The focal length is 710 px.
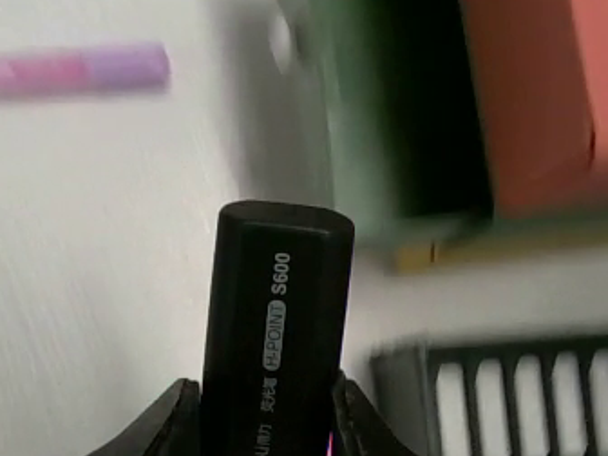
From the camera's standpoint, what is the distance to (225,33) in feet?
1.424

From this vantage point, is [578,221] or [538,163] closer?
[538,163]

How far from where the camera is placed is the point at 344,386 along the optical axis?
13.5 centimetres

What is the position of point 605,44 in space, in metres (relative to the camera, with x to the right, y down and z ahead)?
(0.085, -0.051, 0.208)

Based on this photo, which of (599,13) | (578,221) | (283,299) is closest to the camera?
(283,299)

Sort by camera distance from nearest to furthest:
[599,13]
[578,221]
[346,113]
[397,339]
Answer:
[599,13] < [578,221] < [346,113] < [397,339]

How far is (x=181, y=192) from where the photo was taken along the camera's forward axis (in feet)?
1.341

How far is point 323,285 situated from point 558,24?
5.25 inches

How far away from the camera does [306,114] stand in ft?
1.010

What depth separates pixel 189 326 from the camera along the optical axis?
392 mm

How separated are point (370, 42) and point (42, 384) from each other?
0.244m

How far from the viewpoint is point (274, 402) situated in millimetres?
133

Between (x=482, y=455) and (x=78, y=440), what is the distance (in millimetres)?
225

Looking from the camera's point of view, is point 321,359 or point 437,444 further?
point 437,444

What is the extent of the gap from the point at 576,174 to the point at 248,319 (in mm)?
133

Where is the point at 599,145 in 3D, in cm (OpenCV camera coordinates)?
(8.3, -2.3, 20.3)

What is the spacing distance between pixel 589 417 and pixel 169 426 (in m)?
0.358

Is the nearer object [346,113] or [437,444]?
[437,444]

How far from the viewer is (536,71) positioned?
0.755 ft

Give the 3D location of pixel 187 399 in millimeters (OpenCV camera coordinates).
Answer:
(-21, 31, 127)

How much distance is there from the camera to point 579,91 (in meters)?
0.207

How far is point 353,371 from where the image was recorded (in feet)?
1.305

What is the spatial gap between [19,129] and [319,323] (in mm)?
329
